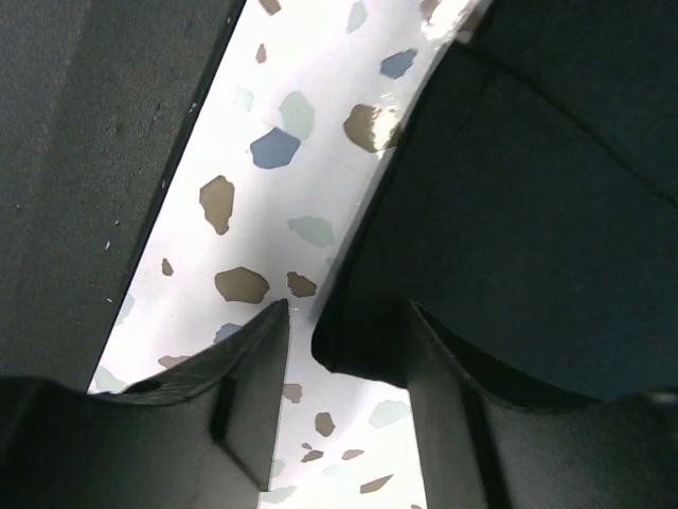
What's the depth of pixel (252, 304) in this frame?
0.151m.
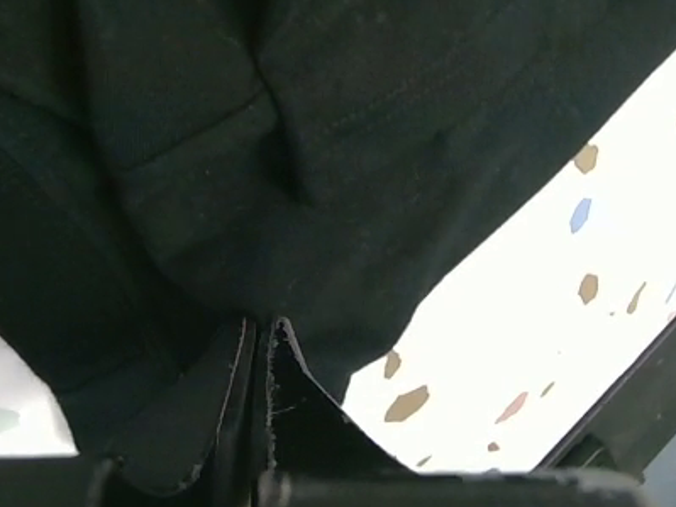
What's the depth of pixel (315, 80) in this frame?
0.136m.
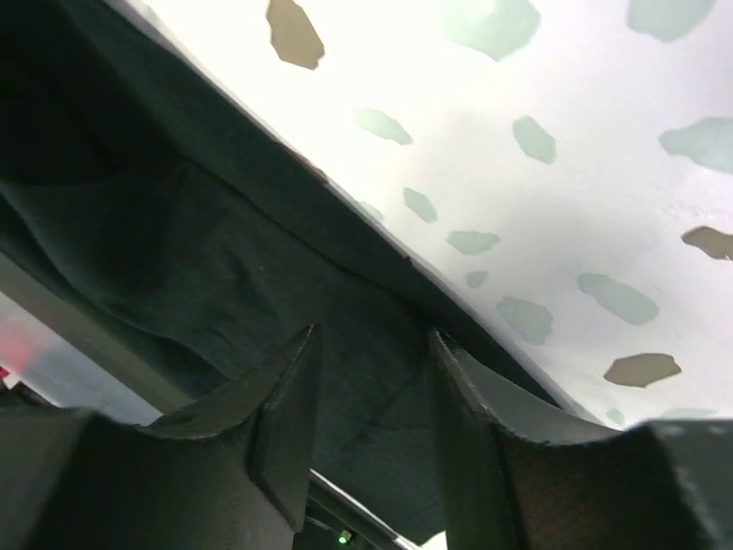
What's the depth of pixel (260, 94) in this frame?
0.123m.
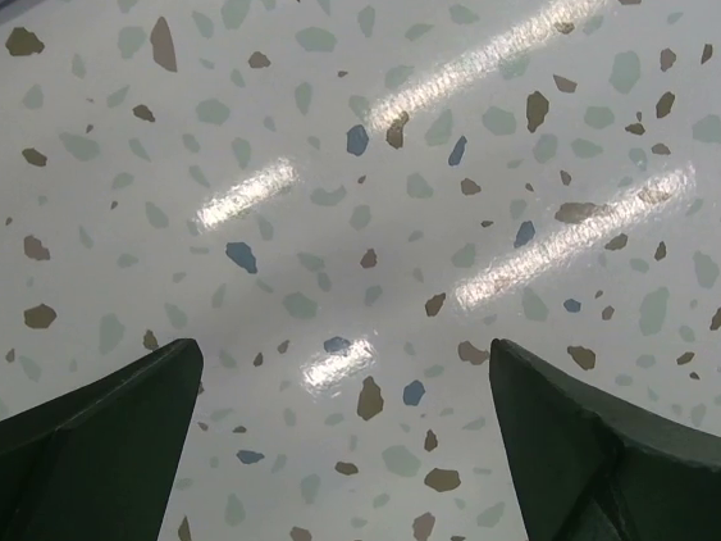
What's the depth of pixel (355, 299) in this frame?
0.279m.
